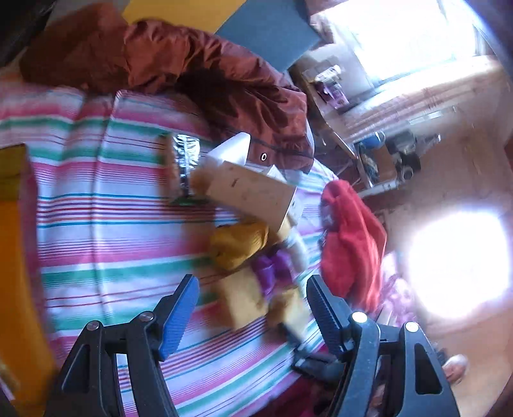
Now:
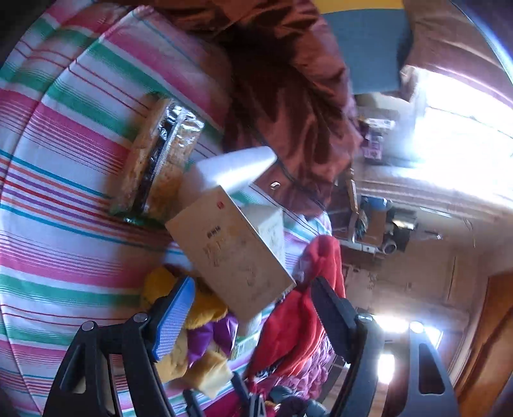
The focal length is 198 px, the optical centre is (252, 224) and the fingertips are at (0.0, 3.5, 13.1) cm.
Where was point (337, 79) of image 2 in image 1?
[258, 68]
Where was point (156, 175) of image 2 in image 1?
[188, 173]
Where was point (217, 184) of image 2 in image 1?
[224, 160]
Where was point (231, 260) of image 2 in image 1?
[252, 192]
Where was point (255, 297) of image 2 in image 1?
[278, 203]
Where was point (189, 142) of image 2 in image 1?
[197, 150]
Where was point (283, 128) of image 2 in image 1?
[245, 117]
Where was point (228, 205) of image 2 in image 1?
[235, 166]
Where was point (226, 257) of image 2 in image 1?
[248, 191]
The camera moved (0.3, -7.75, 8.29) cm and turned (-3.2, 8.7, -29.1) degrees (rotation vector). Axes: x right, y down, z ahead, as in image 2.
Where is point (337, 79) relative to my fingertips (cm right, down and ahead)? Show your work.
Same point in image 1: (258, 68)
Lens distortion: too large to triangulate
Depth ≈ 17.3 cm
Right of the camera ≈ 10.2 cm
Down from the camera ≈ -17.3 cm
Offset = (right, down, depth) − fingertips = (10.2, -17.3, 17.3) − (0.0, 3.5, 13.1) = (10.2, -20.8, 4.2) cm
Would the fingertips close on that exact spot? no
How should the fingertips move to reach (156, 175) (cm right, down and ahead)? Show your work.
Same point in image 1: (188, 173)
Lens distortion: significant, but it mostly cancels in the depth
With the camera's turn undone = (188, 173) rotated by (3.2, -8.7, 29.1) degrees = (192, 124)
Parallax in y = 124 − 175 = -51 px
Pixels from centre = 124 − 224 = -100 px
Depth = (focal length × move down − pixels from centre × move ahead) ÷ parallax = (198 × (-7.75) − (-100) × 8.29) ÷ (-51) = (-1534.5 − (-829)) ÷ (-51) = -705.5 ÷ (-51) = 13.8 cm
Right of the camera ≈ -7.5 cm
Down from the camera ≈ -3.7 cm
Offset = (right, down, depth) − fingertips = (-7.5, -3.7, 13.8) − (0.0, 3.5, 13.1) = (-7.5, -7.2, 0.7) cm
Would the fingertips close on that exact spot? no
